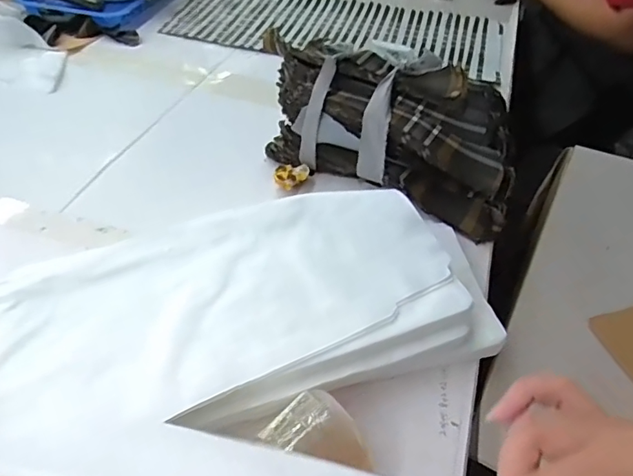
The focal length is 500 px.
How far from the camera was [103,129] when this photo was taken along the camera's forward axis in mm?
660

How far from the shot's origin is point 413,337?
0.408m

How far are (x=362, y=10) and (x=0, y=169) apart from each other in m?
0.679

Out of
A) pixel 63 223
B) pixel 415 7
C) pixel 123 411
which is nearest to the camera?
pixel 123 411

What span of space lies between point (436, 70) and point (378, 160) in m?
0.123

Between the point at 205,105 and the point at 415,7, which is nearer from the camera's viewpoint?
the point at 205,105

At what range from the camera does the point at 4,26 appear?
2.621 feet

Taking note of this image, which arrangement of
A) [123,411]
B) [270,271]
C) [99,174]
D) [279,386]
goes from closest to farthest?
[123,411]
[279,386]
[270,271]
[99,174]

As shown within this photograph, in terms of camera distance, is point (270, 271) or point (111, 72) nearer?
point (270, 271)

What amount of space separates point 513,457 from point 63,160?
23.16 inches

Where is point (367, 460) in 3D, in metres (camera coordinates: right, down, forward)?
(0.035, 0.153, 0.347)

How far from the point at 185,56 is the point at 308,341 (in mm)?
600

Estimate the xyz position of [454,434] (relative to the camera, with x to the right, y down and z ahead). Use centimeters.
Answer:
(10.8, 15.3, 39.4)

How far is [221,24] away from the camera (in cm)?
90.0

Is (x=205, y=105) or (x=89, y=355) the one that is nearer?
(x=89, y=355)

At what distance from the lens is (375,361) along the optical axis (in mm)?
392

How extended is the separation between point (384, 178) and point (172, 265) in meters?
0.254

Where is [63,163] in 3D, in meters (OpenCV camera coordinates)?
(-0.307, -0.091, 0.611)

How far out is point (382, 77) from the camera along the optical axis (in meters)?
0.563

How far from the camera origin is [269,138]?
650mm

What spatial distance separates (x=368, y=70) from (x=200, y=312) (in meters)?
0.335

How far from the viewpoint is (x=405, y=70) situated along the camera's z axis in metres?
0.570

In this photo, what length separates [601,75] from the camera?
3.367ft
